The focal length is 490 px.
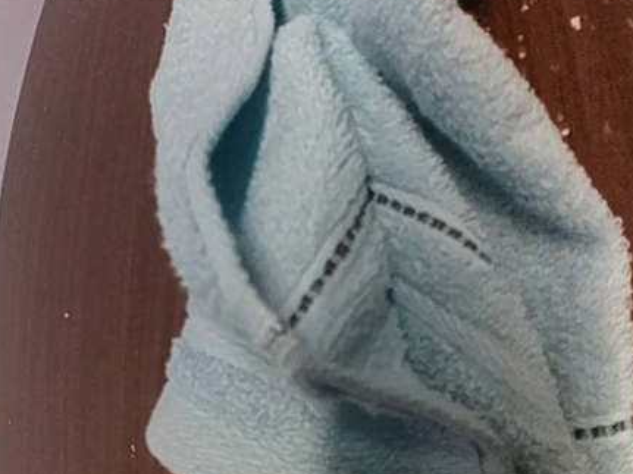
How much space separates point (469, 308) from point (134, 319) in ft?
0.516

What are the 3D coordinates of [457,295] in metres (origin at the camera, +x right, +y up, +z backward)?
(0.028, -0.011, -0.094)

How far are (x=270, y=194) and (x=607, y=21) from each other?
0.086 m

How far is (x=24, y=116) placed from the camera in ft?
1.516

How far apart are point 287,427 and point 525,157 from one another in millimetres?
74

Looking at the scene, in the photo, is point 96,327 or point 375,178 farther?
point 96,327

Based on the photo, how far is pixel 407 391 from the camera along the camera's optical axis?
0.096 metres

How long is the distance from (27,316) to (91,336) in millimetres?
145

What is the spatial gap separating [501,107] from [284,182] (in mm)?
49

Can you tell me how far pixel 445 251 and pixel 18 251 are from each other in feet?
1.316

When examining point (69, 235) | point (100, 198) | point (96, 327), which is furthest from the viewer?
point (69, 235)

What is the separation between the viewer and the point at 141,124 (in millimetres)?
230

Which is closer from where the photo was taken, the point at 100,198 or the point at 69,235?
the point at 100,198

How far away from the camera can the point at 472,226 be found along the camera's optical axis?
0.094m

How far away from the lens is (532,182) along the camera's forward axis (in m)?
0.086

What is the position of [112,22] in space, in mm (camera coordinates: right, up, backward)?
(-138, 151, -301)

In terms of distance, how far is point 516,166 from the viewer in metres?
0.088

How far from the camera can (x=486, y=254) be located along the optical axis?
3.62 inches

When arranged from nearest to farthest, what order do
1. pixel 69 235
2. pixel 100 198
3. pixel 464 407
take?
pixel 464 407 → pixel 100 198 → pixel 69 235

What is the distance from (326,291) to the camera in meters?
0.102

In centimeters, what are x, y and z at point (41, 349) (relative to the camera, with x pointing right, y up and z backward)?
(-18.7, -7.5, -29.3)

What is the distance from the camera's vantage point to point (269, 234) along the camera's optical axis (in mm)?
110

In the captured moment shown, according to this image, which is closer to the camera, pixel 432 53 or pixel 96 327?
pixel 432 53
